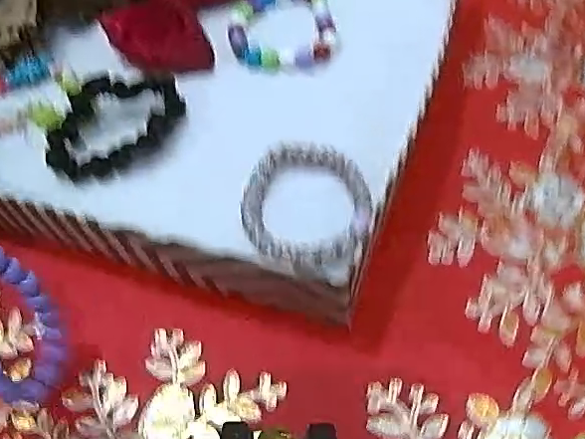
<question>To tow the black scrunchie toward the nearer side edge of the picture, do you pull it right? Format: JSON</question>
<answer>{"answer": "no"}</answer>
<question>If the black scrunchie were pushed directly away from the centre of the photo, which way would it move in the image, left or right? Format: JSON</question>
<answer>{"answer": "left"}</answer>
